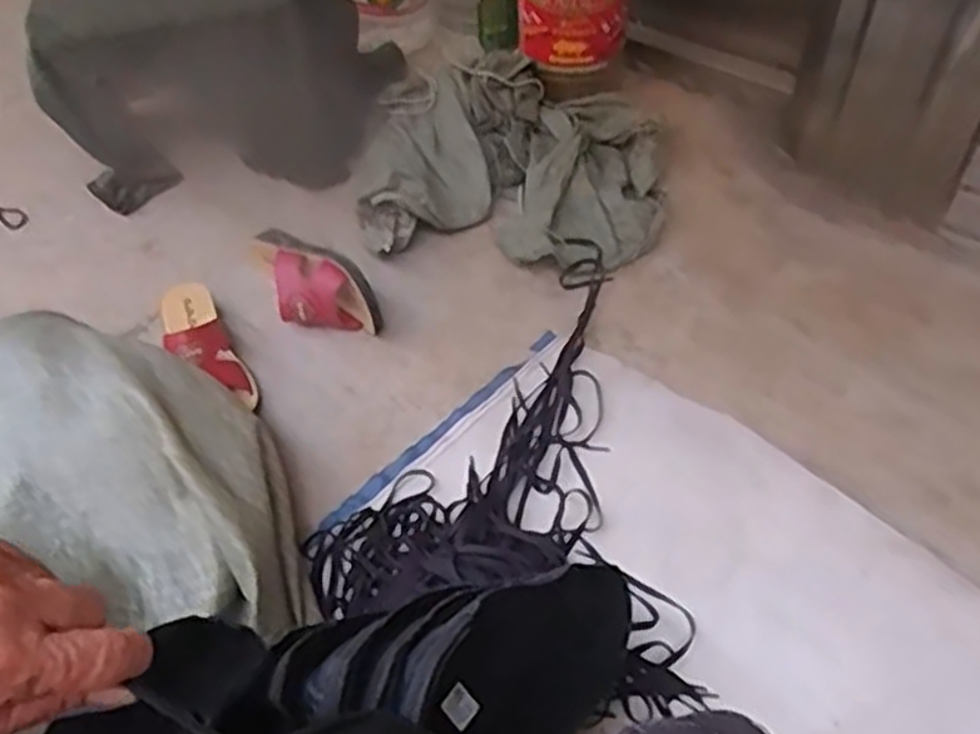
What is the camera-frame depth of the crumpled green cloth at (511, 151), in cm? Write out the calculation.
Edges: (367, 159), (661, 159)
Physical span across the view ~ 39.5 cm
Span in the image = 661 - 367 = 294 px
Focal length ~ 870 px
Distance = focal length * physical span / span in the image = 870 * 39.5 / 294 = 116.9 cm
